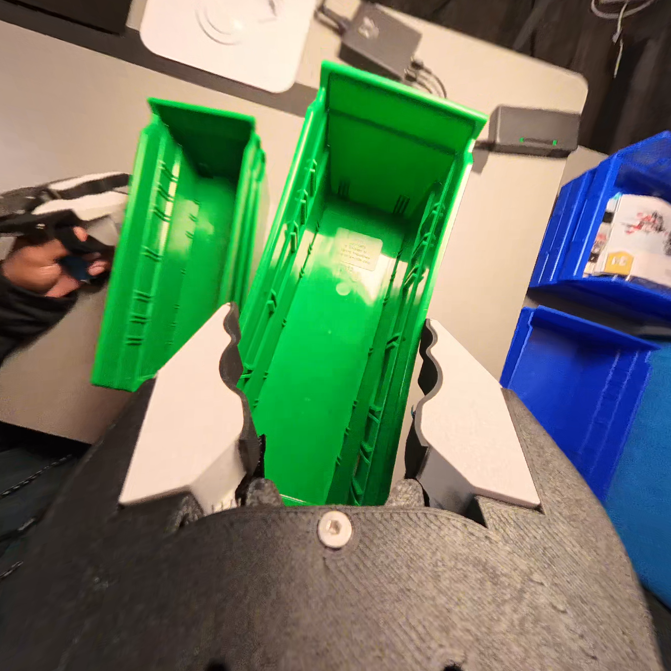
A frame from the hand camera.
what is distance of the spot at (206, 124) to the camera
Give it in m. It's 0.293 m away.
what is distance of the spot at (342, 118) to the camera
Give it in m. It's 0.190 m away.
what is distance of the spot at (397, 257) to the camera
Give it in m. It's 0.249 m away.
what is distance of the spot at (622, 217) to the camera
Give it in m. It's 0.472 m away.
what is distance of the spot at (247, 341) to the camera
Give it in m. It's 0.159 m away.
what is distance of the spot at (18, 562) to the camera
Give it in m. It's 0.341 m away.
